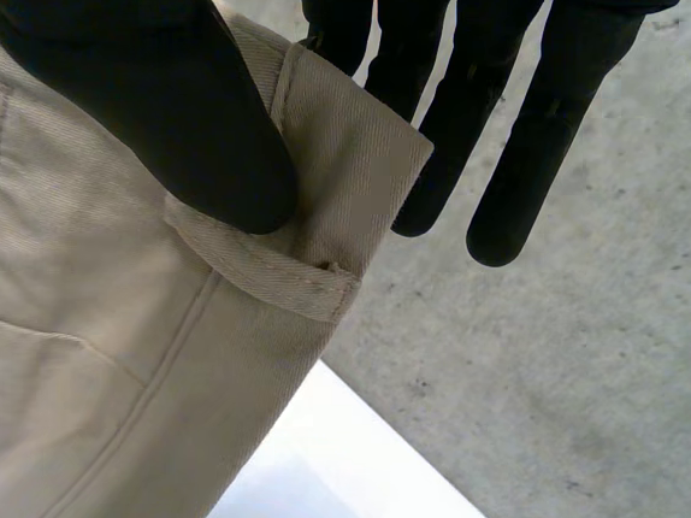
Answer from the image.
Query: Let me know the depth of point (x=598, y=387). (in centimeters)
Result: The distance between the lens and point (x=598, y=387) is 55.0 cm.
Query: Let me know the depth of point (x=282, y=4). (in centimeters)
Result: The distance between the lens and point (x=282, y=4) is 71.7 cm.
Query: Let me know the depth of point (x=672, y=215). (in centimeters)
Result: The distance between the lens and point (x=672, y=215) is 51.1 cm.
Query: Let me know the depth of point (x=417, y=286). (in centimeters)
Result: The distance between the lens and point (x=417, y=286) is 63.5 cm.
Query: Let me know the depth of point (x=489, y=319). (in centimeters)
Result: The distance between the lens and point (x=489, y=319) is 59.8 cm.
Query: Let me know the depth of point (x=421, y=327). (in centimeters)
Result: The distance between the lens and point (x=421, y=327) is 63.5 cm.
